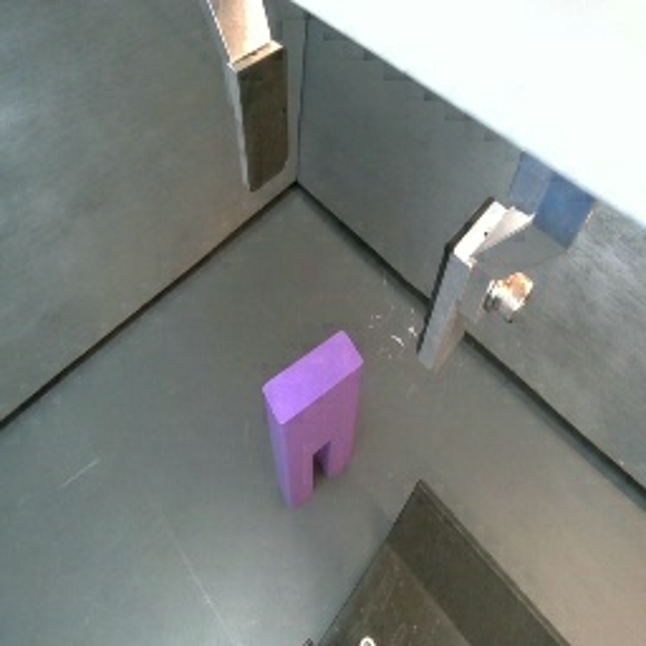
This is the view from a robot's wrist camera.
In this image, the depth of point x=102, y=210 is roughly 33.1 cm.
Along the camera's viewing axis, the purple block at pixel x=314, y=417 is 21.5 cm out.
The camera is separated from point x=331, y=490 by 28.5 cm.
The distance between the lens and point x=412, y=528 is 25.1 cm.
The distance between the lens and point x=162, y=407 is 31.5 cm.
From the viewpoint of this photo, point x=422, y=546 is 24.8 cm away.
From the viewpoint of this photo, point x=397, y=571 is 25.3 cm away.
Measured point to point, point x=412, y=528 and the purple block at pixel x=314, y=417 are 9.4 cm apart.
